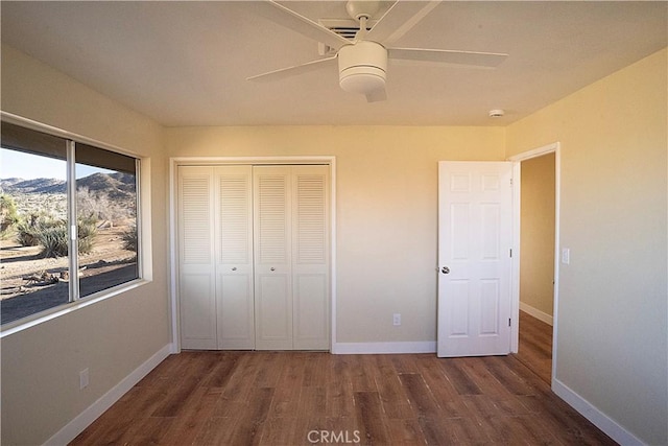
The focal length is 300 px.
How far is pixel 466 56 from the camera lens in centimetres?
123

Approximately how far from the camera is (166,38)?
1578mm

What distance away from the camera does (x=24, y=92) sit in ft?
5.64

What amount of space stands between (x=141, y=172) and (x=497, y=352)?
158 inches

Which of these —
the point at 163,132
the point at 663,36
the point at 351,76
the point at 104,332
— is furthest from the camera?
the point at 163,132

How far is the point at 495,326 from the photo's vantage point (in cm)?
314

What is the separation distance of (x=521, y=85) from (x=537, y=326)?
3.14m

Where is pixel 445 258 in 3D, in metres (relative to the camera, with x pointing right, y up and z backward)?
(1.14, -0.36, -3.09)

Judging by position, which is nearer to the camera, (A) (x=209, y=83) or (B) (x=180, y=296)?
(A) (x=209, y=83)

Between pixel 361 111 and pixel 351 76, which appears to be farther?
pixel 361 111

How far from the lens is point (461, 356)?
3.11 metres

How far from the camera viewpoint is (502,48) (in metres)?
1.67

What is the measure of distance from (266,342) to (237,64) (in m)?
2.68

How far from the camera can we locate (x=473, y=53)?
3.92 feet

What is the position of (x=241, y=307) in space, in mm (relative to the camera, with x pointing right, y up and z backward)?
(-998, -914, -3270)

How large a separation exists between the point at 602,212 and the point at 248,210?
300 cm

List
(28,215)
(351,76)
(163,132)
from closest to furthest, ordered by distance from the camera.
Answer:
(351,76) → (28,215) → (163,132)

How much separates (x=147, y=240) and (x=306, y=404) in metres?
2.10

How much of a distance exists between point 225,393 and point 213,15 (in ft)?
8.63

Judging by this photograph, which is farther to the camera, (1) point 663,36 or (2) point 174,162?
(2) point 174,162

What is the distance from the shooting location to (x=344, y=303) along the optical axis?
322 cm

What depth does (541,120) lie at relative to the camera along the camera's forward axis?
2662mm

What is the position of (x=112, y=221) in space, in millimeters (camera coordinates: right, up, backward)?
(-1883, 9, -2568)
